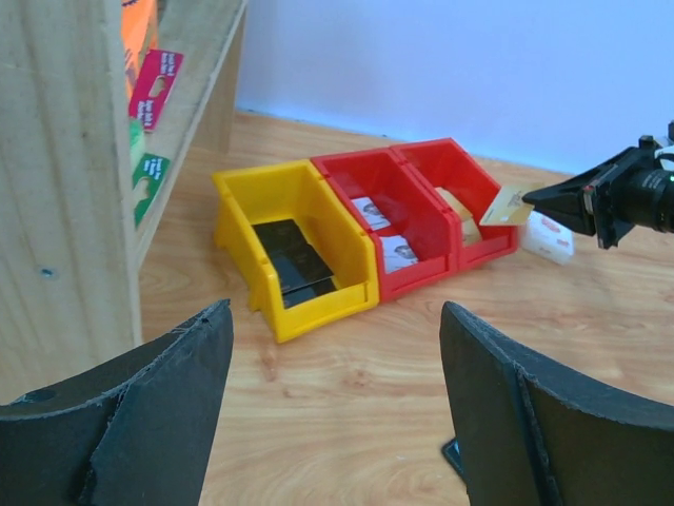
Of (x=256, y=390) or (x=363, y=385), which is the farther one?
(x=363, y=385)

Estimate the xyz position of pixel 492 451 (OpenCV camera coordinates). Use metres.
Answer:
(0.034, 0.043, 0.097)

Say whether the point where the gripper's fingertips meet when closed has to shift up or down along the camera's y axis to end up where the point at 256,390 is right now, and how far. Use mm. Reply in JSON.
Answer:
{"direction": "down", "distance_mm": 105}

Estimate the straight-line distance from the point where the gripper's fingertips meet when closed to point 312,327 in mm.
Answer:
295

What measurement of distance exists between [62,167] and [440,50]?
63.7 cm

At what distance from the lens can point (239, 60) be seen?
0.524 m

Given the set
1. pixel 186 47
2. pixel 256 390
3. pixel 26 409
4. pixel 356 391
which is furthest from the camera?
pixel 356 391

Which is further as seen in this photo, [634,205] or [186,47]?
[634,205]

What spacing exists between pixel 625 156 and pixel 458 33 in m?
0.323

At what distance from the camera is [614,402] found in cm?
7.3

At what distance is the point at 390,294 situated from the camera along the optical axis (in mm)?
488

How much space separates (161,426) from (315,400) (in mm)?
347

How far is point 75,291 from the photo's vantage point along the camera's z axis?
212 millimetres

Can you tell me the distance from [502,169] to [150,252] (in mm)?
606

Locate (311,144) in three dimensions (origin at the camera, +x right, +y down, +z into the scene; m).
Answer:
(-0.039, -0.162, 0.686)

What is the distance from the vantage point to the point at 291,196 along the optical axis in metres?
0.543

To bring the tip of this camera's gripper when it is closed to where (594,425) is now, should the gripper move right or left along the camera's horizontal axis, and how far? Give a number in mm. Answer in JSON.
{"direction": "right", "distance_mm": 35}

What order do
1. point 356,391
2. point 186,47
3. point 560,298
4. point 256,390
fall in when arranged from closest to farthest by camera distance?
point 186,47 < point 256,390 < point 356,391 < point 560,298

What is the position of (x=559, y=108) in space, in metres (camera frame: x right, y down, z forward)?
(0.380, -0.247, 0.772)

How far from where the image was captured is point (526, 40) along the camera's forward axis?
0.679 meters

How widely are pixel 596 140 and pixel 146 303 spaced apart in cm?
81.1

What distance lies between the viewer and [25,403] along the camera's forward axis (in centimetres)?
7.0

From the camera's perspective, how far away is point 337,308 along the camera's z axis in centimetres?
45.2

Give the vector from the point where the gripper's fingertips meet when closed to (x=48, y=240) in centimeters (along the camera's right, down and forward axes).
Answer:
(-11.9, -2.4, 3.8)

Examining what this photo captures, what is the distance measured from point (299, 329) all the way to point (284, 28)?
440 millimetres

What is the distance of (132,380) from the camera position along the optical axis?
8.2 centimetres
